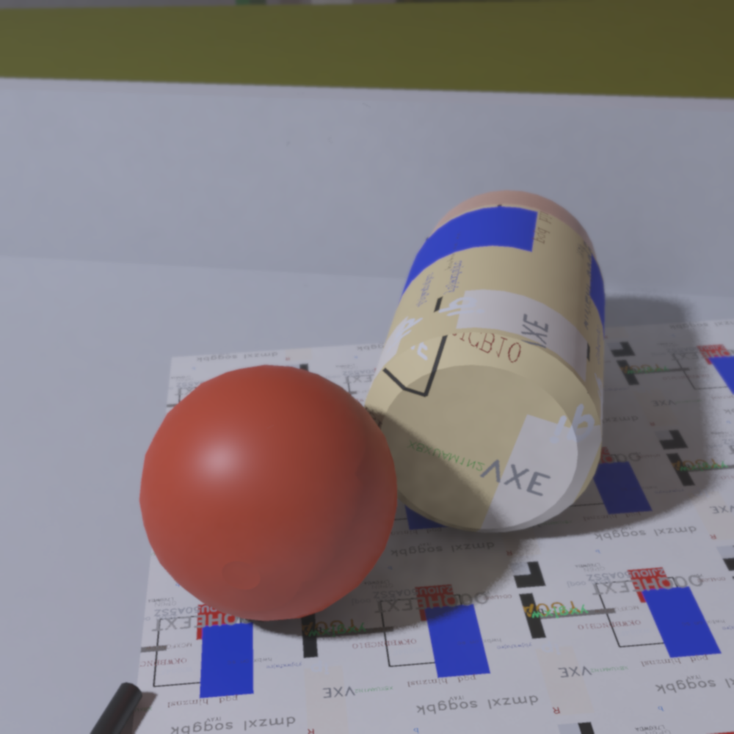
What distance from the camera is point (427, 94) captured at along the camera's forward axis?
0.439 meters

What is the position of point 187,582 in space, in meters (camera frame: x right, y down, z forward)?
(-0.043, 0.051, 0.282)

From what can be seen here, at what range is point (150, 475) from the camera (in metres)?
0.280

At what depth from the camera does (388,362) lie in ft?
1.016

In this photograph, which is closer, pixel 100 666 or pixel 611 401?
pixel 100 666

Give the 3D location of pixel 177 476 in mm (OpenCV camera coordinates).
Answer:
(-43, 25, 272)

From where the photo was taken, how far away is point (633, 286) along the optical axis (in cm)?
45.3

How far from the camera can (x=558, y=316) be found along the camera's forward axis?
317 millimetres

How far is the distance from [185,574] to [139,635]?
0.031 meters

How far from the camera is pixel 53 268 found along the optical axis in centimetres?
48.6

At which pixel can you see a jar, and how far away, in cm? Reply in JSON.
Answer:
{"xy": [495, 366], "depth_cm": 29.6}

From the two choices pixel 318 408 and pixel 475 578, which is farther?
pixel 475 578

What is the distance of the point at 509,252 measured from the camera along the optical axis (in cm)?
33.8

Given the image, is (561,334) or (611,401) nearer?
(561,334)

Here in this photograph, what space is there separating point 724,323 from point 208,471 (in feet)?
0.772

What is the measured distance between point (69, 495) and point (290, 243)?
158 millimetres

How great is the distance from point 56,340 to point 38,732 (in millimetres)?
190

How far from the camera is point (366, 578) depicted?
316 mm
